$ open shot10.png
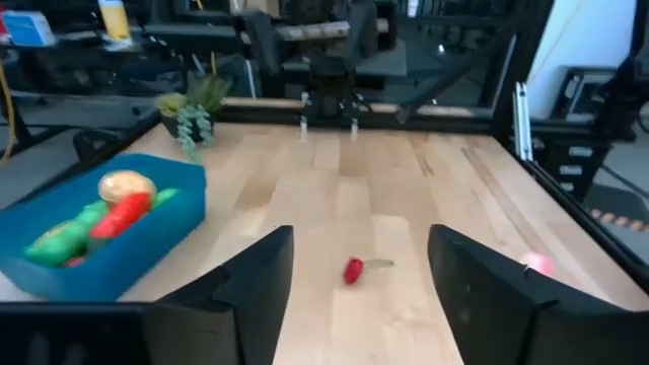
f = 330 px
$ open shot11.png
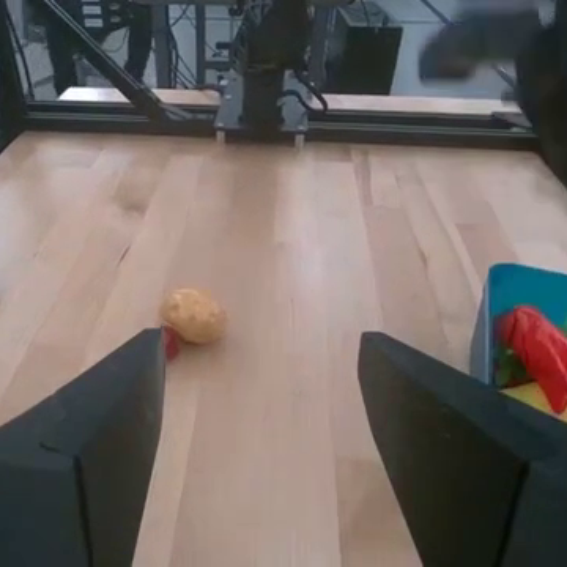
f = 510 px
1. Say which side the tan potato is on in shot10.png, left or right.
left
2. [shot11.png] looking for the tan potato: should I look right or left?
left
